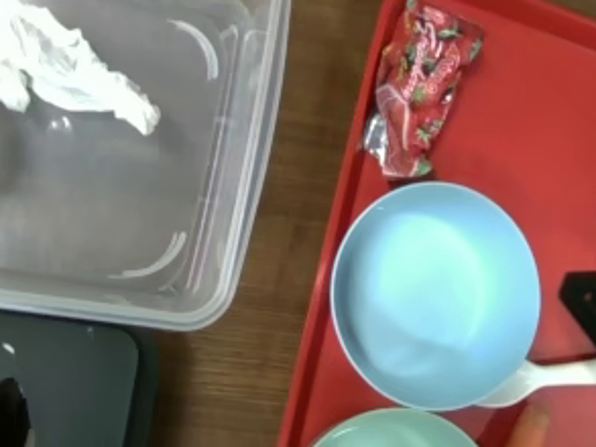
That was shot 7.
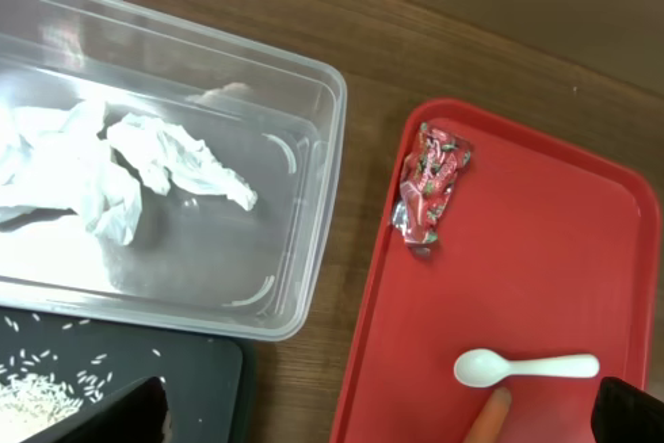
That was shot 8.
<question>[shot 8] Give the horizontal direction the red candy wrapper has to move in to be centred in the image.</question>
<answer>Left</answer>
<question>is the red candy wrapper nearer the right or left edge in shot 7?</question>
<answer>Right</answer>
